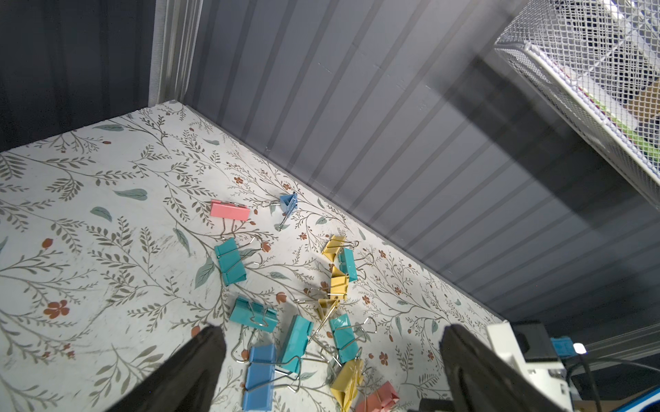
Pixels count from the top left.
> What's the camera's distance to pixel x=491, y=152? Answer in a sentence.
From the lens, pixel x=491, y=152 is about 0.423 meters away.
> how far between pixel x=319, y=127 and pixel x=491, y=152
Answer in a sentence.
In the real scene, pixel x=319, y=127 and pixel x=491, y=152 are separated by 0.323 meters, point to point.
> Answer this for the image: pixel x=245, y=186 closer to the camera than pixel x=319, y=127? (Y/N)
Y
